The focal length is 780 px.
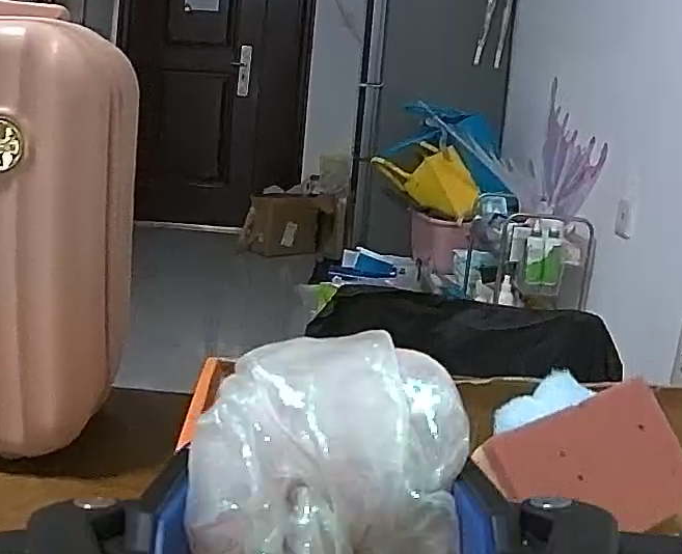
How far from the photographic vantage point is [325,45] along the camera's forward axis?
4.531 m

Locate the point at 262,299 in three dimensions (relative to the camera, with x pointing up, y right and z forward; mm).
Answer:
(-99, -353, 3469)

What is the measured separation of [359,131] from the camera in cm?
301.2

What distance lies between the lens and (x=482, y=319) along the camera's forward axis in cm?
119.8

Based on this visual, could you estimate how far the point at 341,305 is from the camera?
120.1cm

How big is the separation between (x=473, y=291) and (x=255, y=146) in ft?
8.850

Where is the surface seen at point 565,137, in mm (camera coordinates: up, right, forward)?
(417, 670, 2233)

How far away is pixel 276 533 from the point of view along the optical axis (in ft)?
0.409

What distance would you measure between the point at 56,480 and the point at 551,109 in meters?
2.239

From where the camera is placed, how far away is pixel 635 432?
348mm

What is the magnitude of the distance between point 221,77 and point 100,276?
434.6 cm

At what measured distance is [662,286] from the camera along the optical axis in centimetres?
157.7

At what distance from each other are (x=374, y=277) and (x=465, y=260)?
527mm

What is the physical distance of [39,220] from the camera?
350mm

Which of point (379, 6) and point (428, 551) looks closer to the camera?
point (428, 551)

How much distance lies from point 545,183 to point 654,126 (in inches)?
29.51

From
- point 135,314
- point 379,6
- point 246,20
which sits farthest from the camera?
point 246,20

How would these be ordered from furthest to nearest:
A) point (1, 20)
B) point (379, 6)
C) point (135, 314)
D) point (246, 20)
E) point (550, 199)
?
point (246, 20) → point (135, 314) → point (379, 6) → point (550, 199) → point (1, 20)

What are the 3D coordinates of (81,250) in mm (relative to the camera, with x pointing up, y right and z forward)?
(13, -129, 371)

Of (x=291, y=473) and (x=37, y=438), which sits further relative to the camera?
(x=37, y=438)

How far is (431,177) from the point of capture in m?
2.600

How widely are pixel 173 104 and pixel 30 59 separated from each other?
440.2 centimetres

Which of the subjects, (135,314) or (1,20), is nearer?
(1,20)
